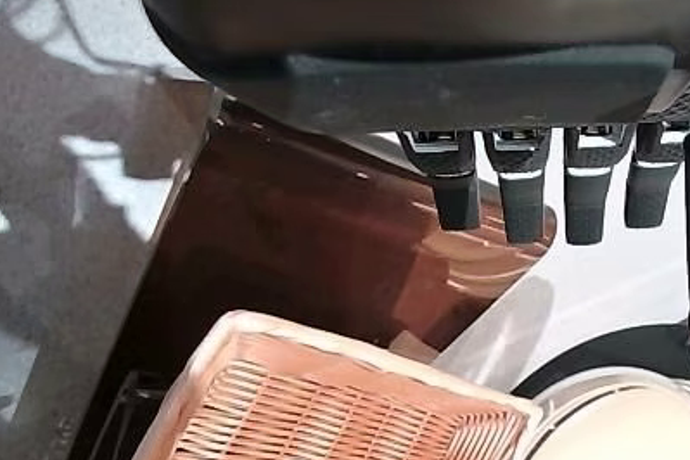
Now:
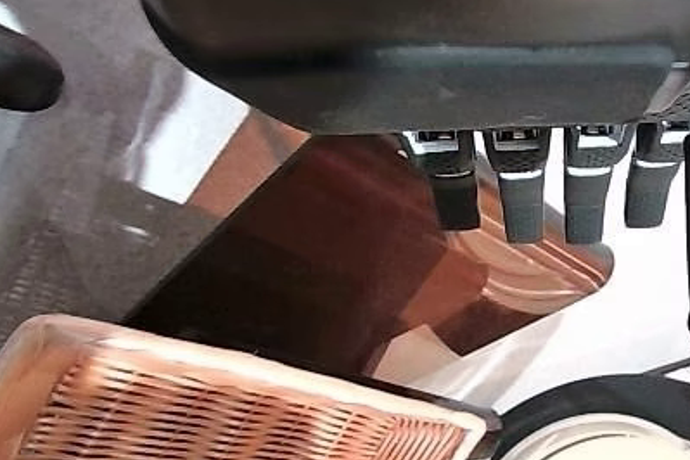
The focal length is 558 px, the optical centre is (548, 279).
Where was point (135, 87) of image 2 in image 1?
[66, 166]
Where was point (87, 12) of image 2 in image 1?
[1, 105]
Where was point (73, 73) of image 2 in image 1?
[2, 166]
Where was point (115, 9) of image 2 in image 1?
[27, 96]
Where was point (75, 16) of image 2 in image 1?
out of view
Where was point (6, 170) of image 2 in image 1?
out of view
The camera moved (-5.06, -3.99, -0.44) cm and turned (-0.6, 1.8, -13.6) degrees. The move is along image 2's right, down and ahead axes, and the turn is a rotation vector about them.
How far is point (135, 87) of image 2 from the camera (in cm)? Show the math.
Match in image 1: (66, 166)
Lens distortion: small
Without the rotation = (66, 166) rotated by (0.6, -1.8, 13.6) degrees = (76, 41)
Shift in x = 76 − 135 = -59 px
Pixels from centre = 76 − 548 = -472 px
Depth = (focal length × move right − pixels from centre × move ahead) ÷ shift = (558 × (-5.06) − (-472) × (-0.44)) ÷ (-59) = (-2823.48 − 207.68) ÷ (-59) = -3031.16 ÷ (-59) = 51.4 cm
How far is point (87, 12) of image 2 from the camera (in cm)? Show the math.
Match in image 1: (1, 105)
Lens distortion: small
Without the rotation = (1, 105) rotated by (0.6, -1.8, 13.6) degrees = (23, -37)
Shift in x = 23 − 87 = -64 px
Pixels from centre = 23 − 548 = -525 px
Depth = (focal length × move right − pixels from centre × move ahead) ÷ shift = (558 × (-5.06) − (-525) × (-0.44)) ÷ (-64) = (-2823.48 − 231) ÷ (-64) = -3054.48 ÷ (-64) = 47.7 cm
